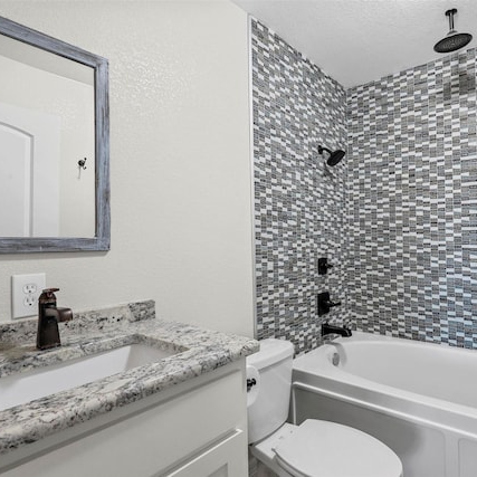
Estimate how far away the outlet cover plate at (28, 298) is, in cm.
93.5
